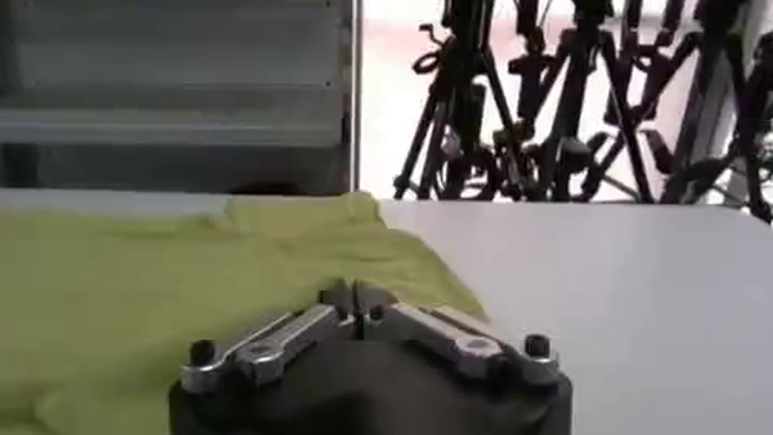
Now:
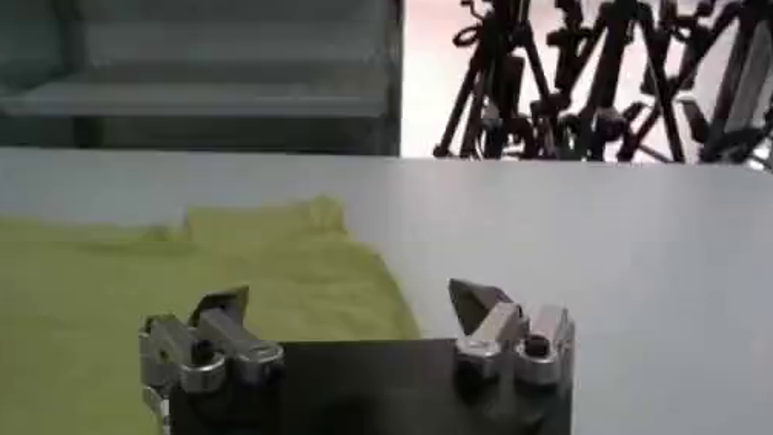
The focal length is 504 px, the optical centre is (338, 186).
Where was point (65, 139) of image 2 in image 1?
out of view
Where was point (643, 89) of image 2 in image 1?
[606, 119]
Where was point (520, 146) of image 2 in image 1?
[483, 178]
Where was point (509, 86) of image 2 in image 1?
[471, 115]
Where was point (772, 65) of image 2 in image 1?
[731, 96]
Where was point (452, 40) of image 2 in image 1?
[412, 67]
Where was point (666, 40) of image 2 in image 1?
[628, 69]
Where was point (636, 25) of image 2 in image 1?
[599, 53]
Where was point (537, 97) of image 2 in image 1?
[499, 127]
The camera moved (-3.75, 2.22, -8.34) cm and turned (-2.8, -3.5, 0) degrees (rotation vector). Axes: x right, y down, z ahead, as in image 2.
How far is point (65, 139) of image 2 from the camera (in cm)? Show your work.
Same point in image 1: out of view, so can't triangulate
Estimated depth ≈ 142.4 cm
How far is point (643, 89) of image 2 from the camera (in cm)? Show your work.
Same point in image 1: (606, 119)
Lens distortion: small
Corrected for the turn = (606, 119) rotated by (2.8, 3.5, 0) degrees = (649, 91)
Parallax in x = 649 - 643 = 6 px, too small to triangulate
Estimated depth ≈ 126.3 cm
